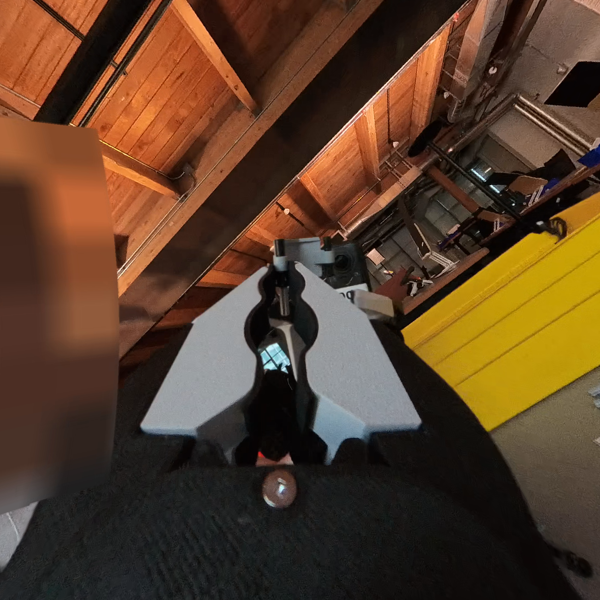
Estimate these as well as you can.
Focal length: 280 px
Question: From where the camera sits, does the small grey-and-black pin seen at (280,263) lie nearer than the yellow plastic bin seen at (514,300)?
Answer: yes

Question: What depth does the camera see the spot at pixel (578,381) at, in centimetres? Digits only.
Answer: 26.4

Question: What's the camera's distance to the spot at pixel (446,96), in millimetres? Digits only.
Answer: 4965

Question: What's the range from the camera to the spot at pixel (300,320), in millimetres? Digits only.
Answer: 110

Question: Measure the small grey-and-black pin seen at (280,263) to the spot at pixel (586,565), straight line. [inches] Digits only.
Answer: 7.9

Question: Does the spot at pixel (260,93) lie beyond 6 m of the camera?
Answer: no

